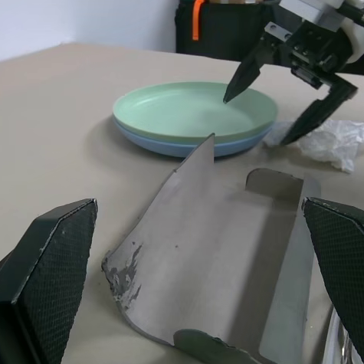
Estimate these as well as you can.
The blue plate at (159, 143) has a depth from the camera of 26.4 centimeters.
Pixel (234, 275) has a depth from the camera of 16.9 centimeters.
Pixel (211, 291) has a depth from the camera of 16.0 centimeters.
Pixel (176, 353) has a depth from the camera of 13.0 centimeters.
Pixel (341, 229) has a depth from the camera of 7.9 centimeters.
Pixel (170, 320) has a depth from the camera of 14.2 centimeters.
